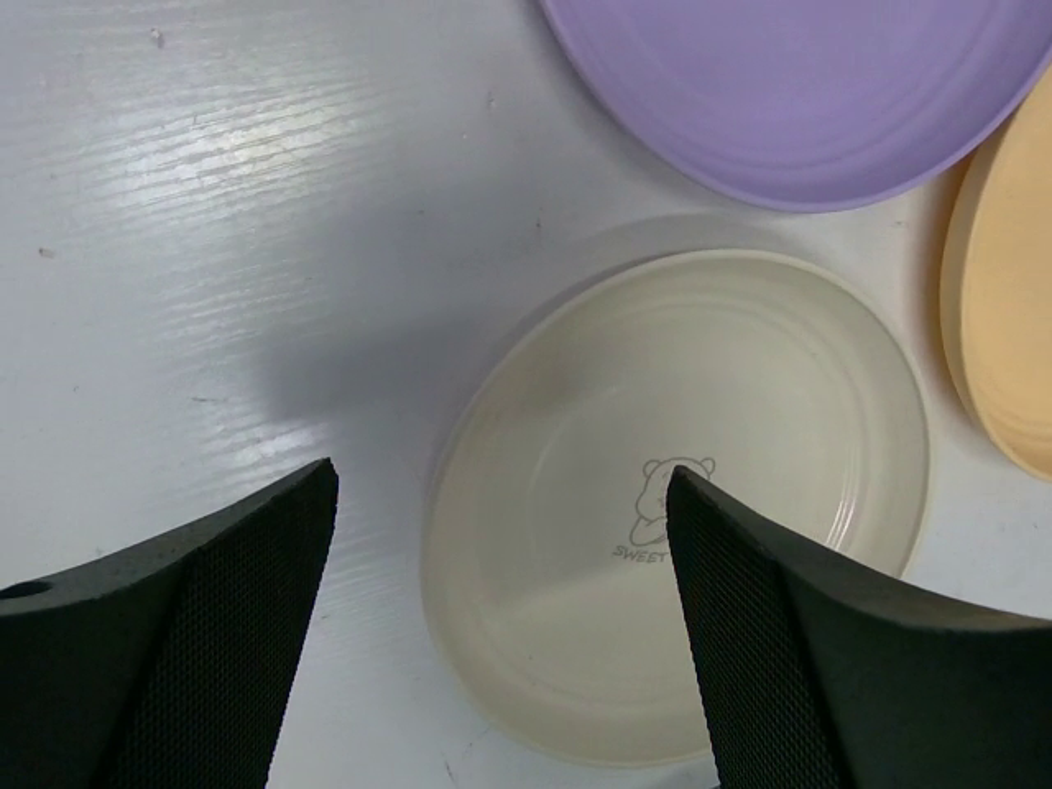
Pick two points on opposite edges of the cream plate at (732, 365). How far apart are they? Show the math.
Real span ≈ 19.6 cm
Edges: (463, 683), (871, 310)
Apparent span = √((871 - 463)² + (683 - 310)²) = 553 px
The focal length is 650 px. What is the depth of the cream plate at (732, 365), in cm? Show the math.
Distance = focal length × real span / apparent span = 650 × 19.6 / 553 = 23.0 cm
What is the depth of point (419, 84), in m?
0.181
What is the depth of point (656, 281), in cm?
21.0
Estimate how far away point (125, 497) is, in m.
0.194
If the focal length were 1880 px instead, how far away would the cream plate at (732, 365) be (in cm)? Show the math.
Distance = focal length × real span / apparent span = 1880 × 19.6 / 553 = 66.6 cm
